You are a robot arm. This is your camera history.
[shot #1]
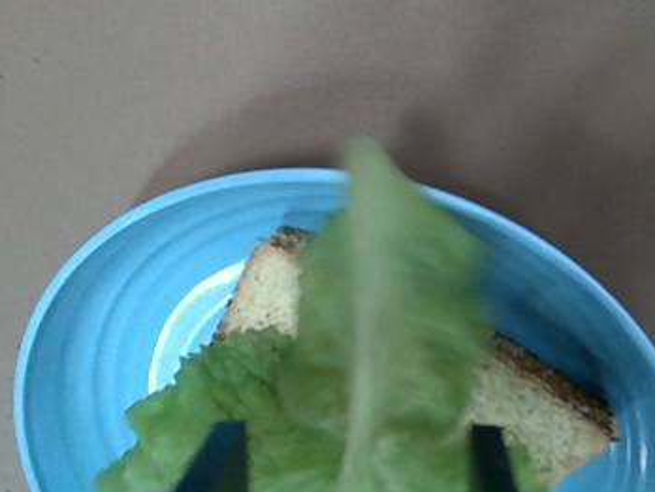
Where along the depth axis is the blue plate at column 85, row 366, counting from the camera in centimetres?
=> 22.7 cm.
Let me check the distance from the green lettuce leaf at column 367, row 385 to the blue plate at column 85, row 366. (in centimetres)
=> 10.8 cm.
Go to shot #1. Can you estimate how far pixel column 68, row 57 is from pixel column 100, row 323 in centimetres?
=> 7.5 cm.
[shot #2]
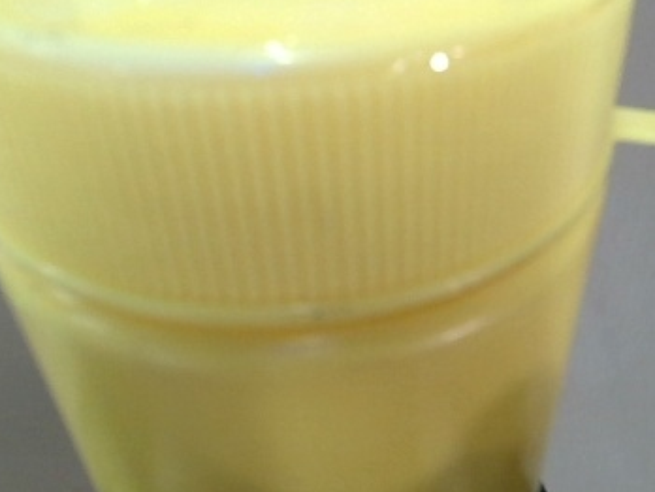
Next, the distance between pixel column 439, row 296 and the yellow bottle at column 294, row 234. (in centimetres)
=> 1.6 cm.
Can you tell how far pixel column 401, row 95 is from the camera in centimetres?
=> 6.6 cm.
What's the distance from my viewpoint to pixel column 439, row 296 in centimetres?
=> 7.1 cm.
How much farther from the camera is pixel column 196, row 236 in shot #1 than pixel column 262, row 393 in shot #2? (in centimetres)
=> 13.6 cm.
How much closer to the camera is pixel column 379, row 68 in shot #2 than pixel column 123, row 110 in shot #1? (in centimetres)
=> 14.2 cm.
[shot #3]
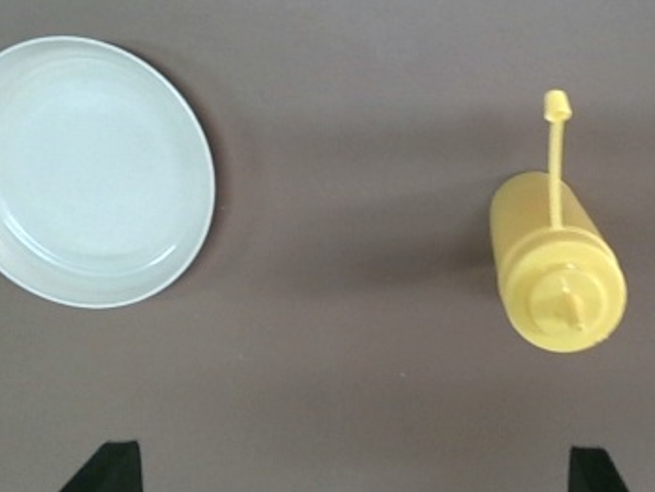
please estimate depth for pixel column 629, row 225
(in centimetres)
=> 50.4 cm.
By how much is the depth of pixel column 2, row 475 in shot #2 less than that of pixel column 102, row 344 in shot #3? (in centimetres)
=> 18.7 cm.
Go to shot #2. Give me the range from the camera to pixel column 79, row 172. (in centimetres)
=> 6.5 cm.
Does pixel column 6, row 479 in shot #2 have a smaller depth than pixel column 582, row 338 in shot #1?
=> No.
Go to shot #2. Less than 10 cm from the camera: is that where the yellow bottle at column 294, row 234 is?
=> Yes.
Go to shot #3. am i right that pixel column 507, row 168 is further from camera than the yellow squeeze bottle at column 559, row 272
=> Yes.
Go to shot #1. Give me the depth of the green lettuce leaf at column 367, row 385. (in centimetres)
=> 15.5 cm.
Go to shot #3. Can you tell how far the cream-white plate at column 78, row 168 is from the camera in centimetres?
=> 55.7 cm.
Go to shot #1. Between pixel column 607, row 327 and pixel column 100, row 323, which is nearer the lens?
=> Pixel column 607, row 327.
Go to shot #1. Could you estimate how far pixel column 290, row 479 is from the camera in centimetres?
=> 16.5 cm.
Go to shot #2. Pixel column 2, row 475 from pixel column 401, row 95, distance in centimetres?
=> 41.8 cm.
